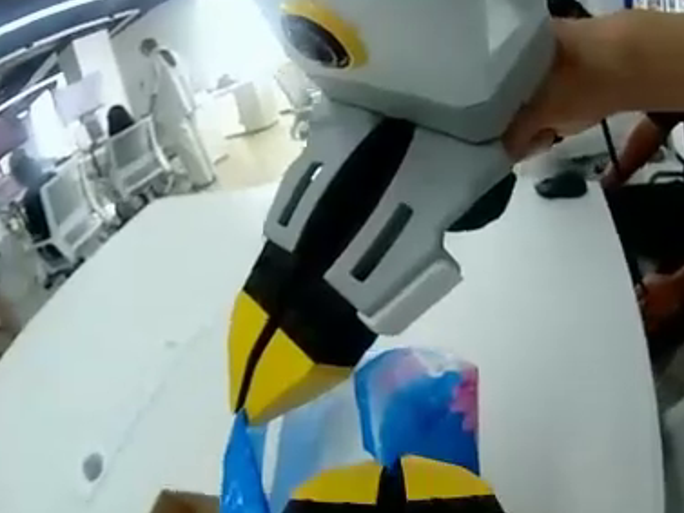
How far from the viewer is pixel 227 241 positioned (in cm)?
71.3

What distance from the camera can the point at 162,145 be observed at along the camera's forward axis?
3332 mm

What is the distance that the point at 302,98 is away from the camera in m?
2.768

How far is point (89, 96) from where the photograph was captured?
9.030ft

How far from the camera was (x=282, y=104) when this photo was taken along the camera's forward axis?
449.5 cm

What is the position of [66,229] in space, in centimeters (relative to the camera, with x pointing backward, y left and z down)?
(-202.9, 181.8, -21.7)

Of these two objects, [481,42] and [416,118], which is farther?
[416,118]

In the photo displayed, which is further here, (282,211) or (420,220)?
(282,211)

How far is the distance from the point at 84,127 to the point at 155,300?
3.253 m

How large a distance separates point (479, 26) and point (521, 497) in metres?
0.314

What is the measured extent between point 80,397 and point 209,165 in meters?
3.334

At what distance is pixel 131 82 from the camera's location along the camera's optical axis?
4.807 meters

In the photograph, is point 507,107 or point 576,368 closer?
point 507,107

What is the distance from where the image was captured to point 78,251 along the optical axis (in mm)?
2077

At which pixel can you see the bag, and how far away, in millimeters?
(407,401), 129 millimeters

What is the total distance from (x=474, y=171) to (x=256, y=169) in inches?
137.45

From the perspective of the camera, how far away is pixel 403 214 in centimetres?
11.5

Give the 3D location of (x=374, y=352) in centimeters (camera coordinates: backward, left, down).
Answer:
(-40.6, -3.5, 10.4)
